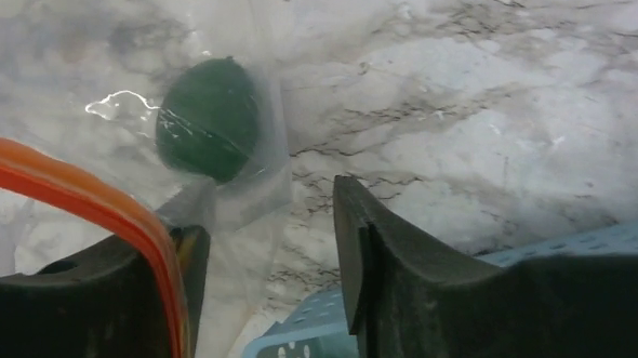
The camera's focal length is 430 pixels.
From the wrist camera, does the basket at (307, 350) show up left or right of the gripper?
Right
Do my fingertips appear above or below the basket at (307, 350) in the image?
Above
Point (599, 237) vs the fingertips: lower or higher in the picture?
Lower
